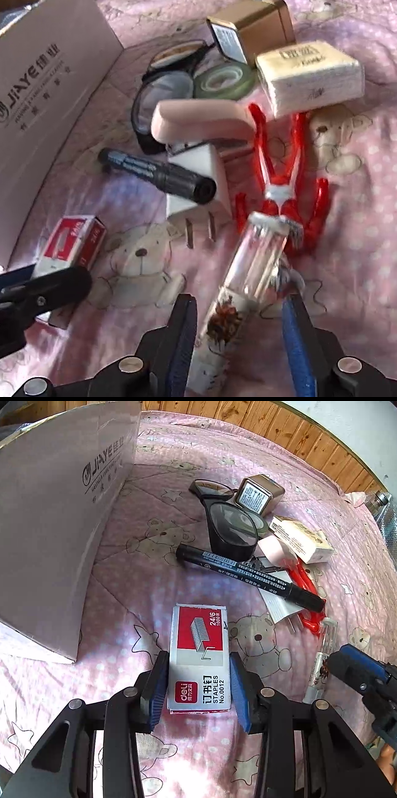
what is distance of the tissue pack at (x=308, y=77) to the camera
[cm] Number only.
16.0
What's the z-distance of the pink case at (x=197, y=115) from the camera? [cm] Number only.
17.9
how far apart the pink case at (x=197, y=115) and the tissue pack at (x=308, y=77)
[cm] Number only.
6.5
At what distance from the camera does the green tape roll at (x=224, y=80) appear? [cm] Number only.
24.1
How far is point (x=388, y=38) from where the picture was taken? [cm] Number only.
21.1
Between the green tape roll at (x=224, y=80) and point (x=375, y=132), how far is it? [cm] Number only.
12.5
